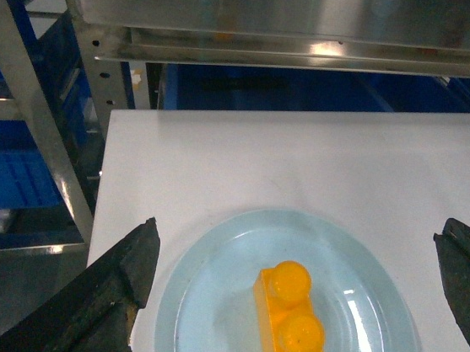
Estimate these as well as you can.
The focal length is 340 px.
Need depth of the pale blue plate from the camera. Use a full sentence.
The distance between the lens and the pale blue plate is 24.3 cm.
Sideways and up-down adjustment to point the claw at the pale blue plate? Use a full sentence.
To point right at the pale blue plate, I need to shift 5.1 cm left and 14.9 cm down.
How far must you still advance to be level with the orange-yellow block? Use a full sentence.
The gripper's remaining advance to be level with the orange-yellow block is 4.5 cm.
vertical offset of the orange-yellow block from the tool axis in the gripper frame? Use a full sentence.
In the eye-in-hand camera, the up/down gap between the gripper's aim and the orange-yellow block is 11.4 cm down.
